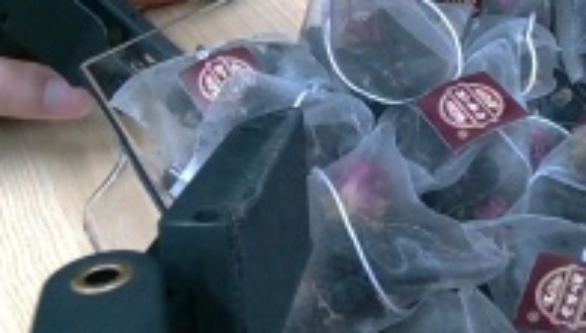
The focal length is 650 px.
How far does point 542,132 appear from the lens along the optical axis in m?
0.147

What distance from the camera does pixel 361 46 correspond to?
168 millimetres

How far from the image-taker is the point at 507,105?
0.144 m

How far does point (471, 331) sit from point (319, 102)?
6.6cm

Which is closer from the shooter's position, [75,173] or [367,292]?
[367,292]

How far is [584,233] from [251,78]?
3.64 inches

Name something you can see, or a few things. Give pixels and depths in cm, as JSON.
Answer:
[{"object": "bag", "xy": [388, 227], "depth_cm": 13.4}]

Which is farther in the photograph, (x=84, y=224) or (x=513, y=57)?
(x=84, y=224)

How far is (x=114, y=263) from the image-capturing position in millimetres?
76

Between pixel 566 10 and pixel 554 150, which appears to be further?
pixel 566 10

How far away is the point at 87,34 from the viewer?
25.2 cm

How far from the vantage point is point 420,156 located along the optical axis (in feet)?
0.484

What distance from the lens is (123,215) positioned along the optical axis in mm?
277

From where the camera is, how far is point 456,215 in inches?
5.81

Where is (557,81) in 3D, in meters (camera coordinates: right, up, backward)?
(0.073, 0.023, -0.167)

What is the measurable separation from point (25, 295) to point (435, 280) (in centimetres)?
18.7

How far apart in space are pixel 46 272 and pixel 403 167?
173mm

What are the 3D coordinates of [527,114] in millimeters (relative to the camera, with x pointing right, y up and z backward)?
(57, 13, -150)
